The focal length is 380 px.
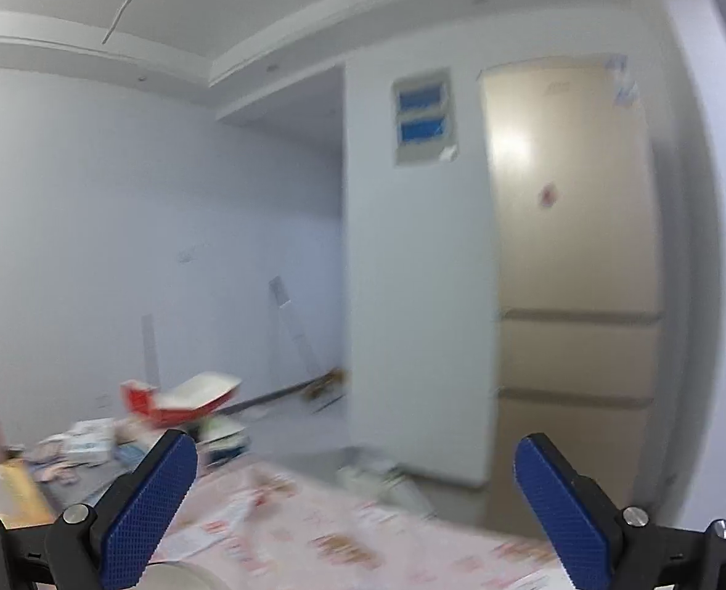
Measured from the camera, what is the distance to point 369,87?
1.93 meters

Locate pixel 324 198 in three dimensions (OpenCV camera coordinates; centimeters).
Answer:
(-38.4, -98.1, 373.9)

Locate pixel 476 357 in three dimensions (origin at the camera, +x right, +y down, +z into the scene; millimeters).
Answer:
(530, 285, 1700)

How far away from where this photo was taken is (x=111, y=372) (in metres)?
2.02

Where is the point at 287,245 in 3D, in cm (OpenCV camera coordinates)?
(-67.9, -45.6, 336.6)

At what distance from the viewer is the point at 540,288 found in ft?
3.43

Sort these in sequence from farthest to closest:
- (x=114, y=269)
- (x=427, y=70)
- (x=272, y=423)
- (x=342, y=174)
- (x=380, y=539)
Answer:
(x=342, y=174) > (x=272, y=423) > (x=114, y=269) > (x=427, y=70) > (x=380, y=539)

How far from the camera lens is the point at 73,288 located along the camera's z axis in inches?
71.34

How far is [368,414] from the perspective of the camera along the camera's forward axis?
2033mm

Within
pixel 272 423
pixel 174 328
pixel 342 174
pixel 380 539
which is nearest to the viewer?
pixel 380 539

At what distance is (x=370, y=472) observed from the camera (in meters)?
1.62

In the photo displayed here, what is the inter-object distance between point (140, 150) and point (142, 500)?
2771 millimetres

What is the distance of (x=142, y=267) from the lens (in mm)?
2232

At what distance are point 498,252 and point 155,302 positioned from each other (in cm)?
219.4

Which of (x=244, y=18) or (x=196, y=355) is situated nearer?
(x=244, y=18)

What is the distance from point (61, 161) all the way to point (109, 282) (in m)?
0.87

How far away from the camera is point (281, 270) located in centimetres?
330.6

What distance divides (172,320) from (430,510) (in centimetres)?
206.1

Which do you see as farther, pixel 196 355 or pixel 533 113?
pixel 196 355

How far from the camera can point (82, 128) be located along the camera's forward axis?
176.4 cm

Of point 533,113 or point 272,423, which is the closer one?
point 533,113

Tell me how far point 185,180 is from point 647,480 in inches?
131.69

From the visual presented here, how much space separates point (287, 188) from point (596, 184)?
2.85 meters
